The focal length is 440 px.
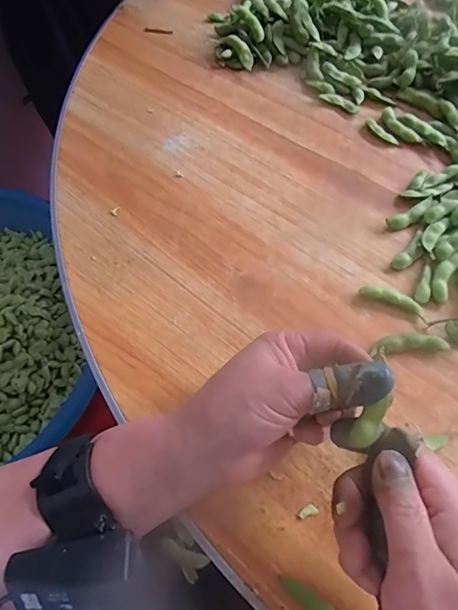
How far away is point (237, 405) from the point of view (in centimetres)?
23.6

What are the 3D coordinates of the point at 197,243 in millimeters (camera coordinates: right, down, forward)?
(-28, -55, 388)

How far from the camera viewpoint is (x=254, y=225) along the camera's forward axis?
0.391m

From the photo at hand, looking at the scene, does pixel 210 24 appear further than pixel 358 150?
Yes

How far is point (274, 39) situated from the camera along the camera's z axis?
48.9cm

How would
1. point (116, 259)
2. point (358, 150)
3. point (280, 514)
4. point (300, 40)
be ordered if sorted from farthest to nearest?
point (300, 40) → point (358, 150) → point (116, 259) → point (280, 514)

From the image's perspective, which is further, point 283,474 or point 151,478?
point 283,474

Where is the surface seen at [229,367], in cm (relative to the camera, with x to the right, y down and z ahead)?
(0.0, 3.7, 25.9)

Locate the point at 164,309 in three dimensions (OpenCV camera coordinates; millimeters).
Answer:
(-52, 4, 358)

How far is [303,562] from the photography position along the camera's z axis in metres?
0.273

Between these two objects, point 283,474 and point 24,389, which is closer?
point 283,474

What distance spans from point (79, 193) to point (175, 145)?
4.22 inches

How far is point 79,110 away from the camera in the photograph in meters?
0.470

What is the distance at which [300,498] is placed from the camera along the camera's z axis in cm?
28.9

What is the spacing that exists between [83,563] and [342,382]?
16.5cm

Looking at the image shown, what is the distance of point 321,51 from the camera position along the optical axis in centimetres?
47.8

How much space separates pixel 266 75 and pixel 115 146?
0.187 meters

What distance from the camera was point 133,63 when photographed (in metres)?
0.501

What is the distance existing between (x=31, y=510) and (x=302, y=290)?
0.800 feet

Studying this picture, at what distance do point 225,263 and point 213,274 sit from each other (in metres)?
0.015

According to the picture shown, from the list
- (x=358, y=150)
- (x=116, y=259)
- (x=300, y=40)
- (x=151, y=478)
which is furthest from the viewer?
(x=300, y=40)

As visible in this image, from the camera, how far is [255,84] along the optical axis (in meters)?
0.483

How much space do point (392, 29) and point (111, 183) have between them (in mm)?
357
